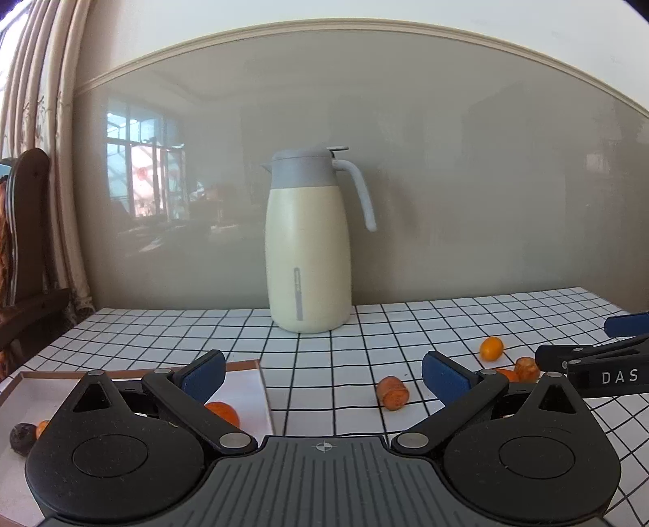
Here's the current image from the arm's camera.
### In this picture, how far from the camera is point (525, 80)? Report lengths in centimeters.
44.8 centimeters.

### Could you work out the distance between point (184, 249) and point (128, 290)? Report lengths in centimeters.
18.6 centimeters.

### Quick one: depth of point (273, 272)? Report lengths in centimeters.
44.3 centimeters.

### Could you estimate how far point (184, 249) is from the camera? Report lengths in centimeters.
56.3 centimeters.

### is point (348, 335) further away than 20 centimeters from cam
Yes.

